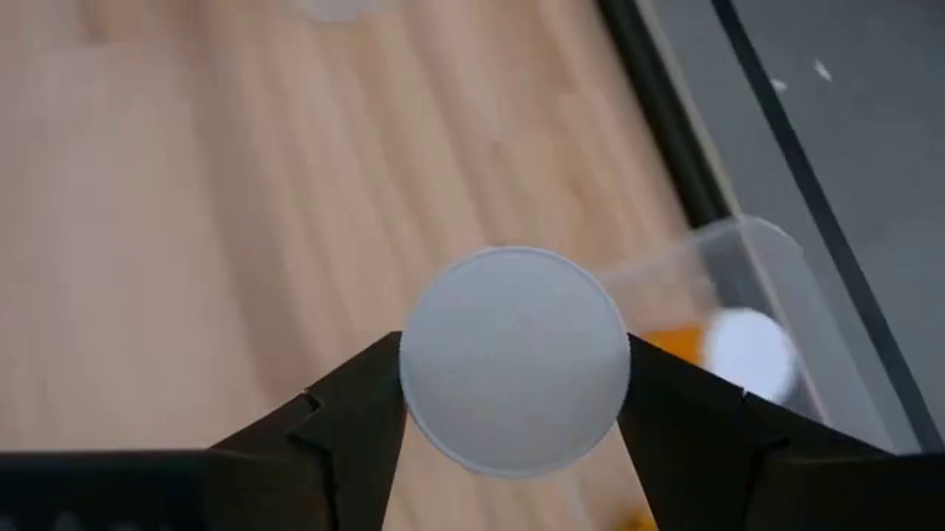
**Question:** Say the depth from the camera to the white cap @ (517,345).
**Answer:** Somewhere near 9.1 centimeters.

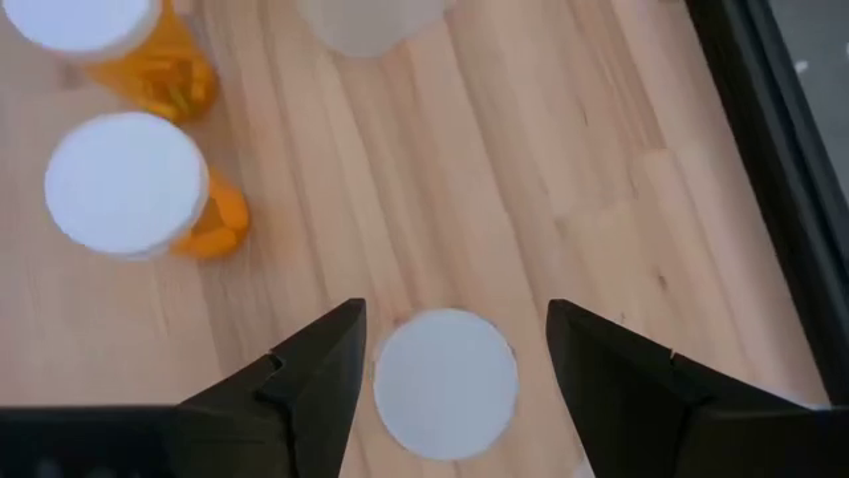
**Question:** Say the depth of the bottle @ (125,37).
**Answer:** Somewhere near 13.8 centimeters.

